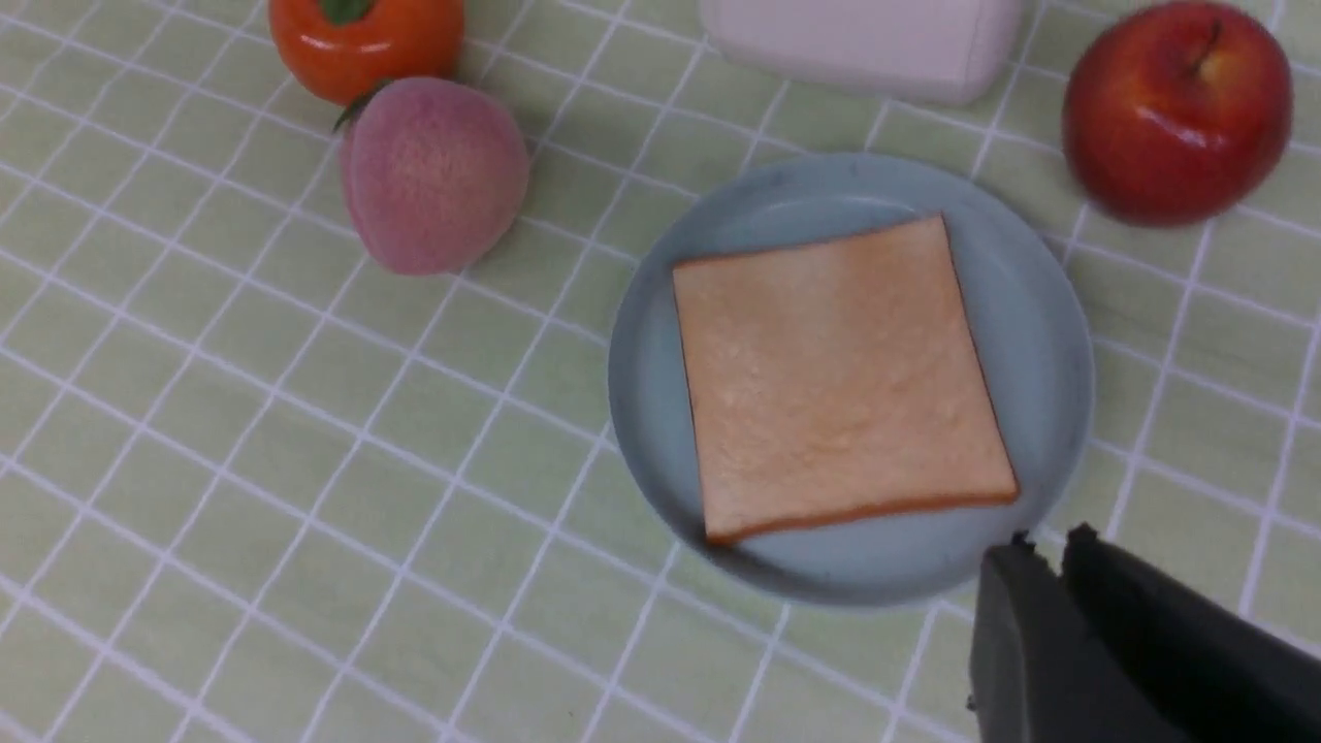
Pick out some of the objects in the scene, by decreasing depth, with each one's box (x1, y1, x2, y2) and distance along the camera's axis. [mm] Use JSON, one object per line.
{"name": "pink peach", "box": [339, 77, 529, 276], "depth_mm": 376}
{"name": "blue-gray plate", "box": [608, 154, 1094, 607], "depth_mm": 370}
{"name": "bread slice", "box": [673, 216, 1019, 544], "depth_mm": 347}
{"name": "red apple", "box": [1063, 0, 1293, 227], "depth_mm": 331}

